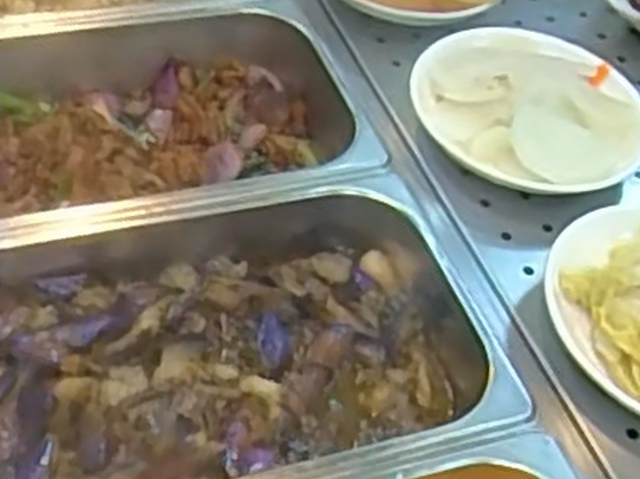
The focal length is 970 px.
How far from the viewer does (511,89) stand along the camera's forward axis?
597mm

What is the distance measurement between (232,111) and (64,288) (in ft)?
0.665

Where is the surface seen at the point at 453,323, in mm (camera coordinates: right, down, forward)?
(72, 46, 540)

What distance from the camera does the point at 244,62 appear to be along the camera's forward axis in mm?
677

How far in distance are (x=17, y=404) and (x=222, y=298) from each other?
126mm

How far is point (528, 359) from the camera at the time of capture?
0.529 m

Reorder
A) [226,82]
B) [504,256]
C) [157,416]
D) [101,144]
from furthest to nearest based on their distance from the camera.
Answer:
1. [226,82]
2. [101,144]
3. [504,256]
4. [157,416]

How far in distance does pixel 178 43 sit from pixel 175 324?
231 millimetres

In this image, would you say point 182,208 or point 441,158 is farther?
point 441,158

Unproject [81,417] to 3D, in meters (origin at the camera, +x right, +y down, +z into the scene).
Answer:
(-0.117, 0.088, 0.473)

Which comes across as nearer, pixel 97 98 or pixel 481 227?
pixel 481 227

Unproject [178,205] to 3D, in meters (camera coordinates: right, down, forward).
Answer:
(-0.079, -0.019, 0.537)

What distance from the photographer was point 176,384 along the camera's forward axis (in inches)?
19.87

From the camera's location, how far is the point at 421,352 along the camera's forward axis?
53.5cm

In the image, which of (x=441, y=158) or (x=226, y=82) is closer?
(x=441, y=158)

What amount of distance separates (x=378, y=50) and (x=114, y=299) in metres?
0.262

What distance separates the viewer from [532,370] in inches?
20.71

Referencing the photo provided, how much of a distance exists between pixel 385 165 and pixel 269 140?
9.7cm

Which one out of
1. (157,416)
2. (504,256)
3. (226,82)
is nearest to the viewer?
(157,416)

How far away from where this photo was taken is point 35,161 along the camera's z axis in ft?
1.961

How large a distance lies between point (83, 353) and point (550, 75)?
32.9cm

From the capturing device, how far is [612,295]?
501 millimetres

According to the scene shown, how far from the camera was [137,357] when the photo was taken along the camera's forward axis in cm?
50.3
